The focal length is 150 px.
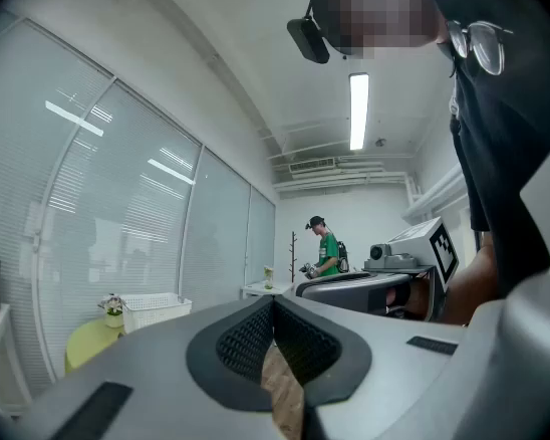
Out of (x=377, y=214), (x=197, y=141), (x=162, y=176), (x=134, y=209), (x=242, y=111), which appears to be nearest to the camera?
(x=134, y=209)

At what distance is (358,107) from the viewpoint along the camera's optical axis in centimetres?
136.3

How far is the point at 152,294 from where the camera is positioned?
2.308ft

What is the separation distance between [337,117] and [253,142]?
149.6 centimetres

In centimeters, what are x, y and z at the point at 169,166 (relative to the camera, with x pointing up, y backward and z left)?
(47.9, -113.5, 93.0)

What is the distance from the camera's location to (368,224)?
2805 mm

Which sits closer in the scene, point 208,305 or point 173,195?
point 173,195

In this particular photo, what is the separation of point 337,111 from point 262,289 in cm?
290.4

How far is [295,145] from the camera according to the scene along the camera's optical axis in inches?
112.53

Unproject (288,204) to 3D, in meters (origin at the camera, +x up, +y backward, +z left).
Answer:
(0.352, -3.403, -0.306)

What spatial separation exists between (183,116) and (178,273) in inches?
60.48

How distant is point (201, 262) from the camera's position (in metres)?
1.412

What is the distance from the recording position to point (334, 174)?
2734 mm

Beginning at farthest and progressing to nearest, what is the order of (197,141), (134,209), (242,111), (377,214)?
(377,214), (242,111), (197,141), (134,209)

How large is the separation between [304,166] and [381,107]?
1.628 metres

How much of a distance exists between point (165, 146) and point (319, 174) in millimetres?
2490

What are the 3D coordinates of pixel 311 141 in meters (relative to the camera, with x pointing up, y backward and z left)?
(1.528, -2.718, -0.712)

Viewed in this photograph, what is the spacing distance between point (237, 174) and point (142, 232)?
57.19 inches

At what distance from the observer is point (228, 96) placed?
6.102 ft

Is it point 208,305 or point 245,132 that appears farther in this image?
point 245,132

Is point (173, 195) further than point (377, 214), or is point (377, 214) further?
point (377, 214)

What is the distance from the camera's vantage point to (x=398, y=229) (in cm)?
257.3

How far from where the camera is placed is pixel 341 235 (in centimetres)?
291.5
